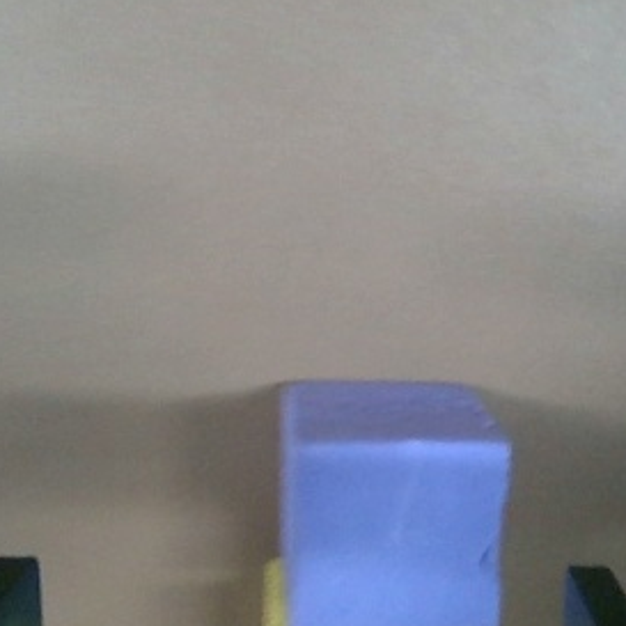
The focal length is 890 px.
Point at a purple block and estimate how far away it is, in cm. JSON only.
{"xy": [395, 466], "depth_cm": 23.6}
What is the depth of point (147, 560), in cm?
29.6
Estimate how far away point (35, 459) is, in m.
0.29
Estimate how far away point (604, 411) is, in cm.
30.0
